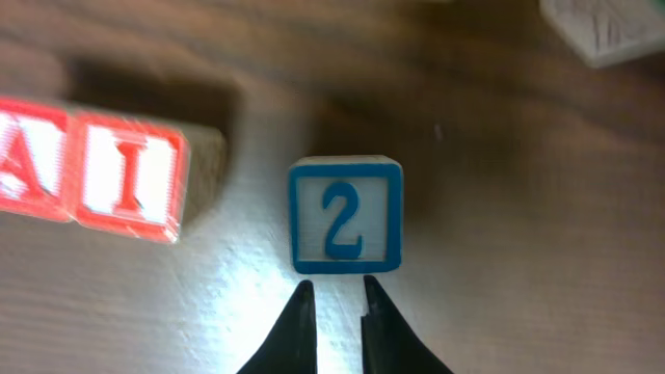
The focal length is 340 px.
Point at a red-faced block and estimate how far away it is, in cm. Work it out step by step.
Position in the image: (135, 152)
Endpoints: (120, 233), (135, 122)
Span in pixels = √((135 − 120)² + (233 − 122)²) = 112 px
Actual span ≈ 3.0 cm
Depth = focal length × actual span / span in pixels = 340 × 3.0 / 112 = 9.1 cm
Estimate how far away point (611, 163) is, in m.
0.115
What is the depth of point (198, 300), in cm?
12.6
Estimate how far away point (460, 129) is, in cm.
11.5
